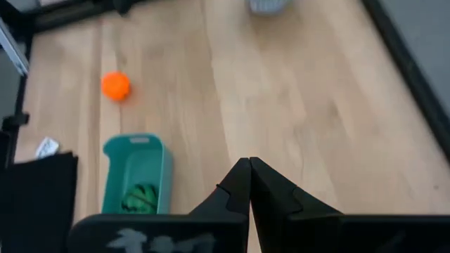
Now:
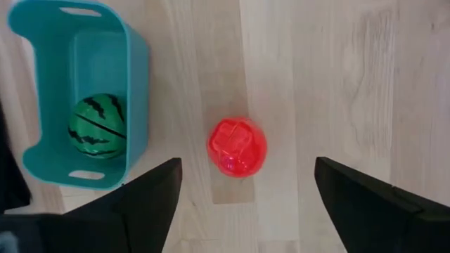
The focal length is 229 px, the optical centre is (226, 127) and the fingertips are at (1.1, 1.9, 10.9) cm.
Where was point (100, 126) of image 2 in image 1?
[142, 199]
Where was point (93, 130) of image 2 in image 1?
[137, 202]
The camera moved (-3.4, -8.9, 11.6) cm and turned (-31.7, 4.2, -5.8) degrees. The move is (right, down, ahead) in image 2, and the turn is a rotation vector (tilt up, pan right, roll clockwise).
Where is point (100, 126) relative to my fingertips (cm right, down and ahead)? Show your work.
In image 1: (142, 199)
Lens distortion: small
Corrected for the turn = (142, 199) rotated by (31.7, -4.2, 5.8) degrees = (122, 59)
Parallax in y = 59 - 126 = -67 px
Pixels from centre = 59 - 127 = -68 px
Depth = (focal length * move down - pixels from centre * move ahead) / parallax = (229 * (-8.9) - (-68) * 11.6) / (-67) = (-2038.1 - (-788.8)) / (-67) = -1249.3 / (-67) = 18.6 cm
Right of the camera = (x - centre x) * depth / focal length = (100 - 226) * 18.6 / 229 = -10.2 cm
Down from the camera = (y - centre y) * depth / focal length = (126 - 127) * 18.6 / 229 = -0.1 cm
From the fingertips = (right, down, depth) - fingertips = (-10.2, -0.1, 18.6) - (1.1, 1.9, 10.9) = (-11.3, -2.0, 7.7) cm
Between the fingers? no
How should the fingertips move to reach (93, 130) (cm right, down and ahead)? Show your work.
In image 1: (137, 202)
Lens distortion: small
Corrected for the turn = (137, 202) rotated by (31.7, -4.2, 5.8) degrees = (117, 62)
Parallax in y = 62 - 130 = -68 px
Pixels from centre = 62 - 127 = -65 px
Depth = (focal length * move down - pixels from centre * move ahead) / parallax = (229 * (-8.9) - (-65) * 11.6) / (-68) = (-2038.1 - (-754)) / (-68) = -1284.1 / (-68) = 18.9 cm
Right of the camera = (x - centre x) * depth / focal length = (93 - 226) * 18.9 / 229 = -11.0 cm
Down from the camera = (y - centre y) * depth / focal length = (130 - 127) * 18.9 / 229 = 0.2 cm
From the fingertips = (right, down, depth) - fingertips = (-11.0, 0.2, 18.9) - (1.1, 1.9, 10.9) = (-12.1, -1.7, 8.0) cm
Between the fingers? no
